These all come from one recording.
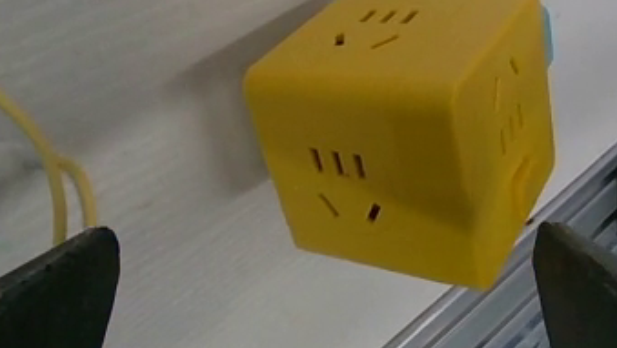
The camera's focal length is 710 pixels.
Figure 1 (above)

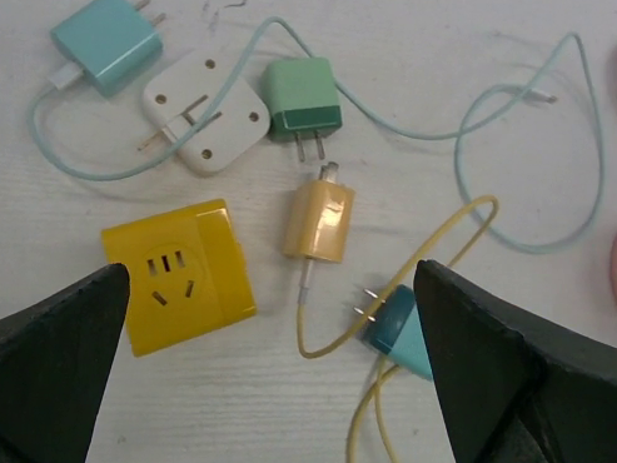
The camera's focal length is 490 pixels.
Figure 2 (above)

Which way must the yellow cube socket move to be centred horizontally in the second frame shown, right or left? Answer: right
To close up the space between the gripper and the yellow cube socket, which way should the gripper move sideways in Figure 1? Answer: right
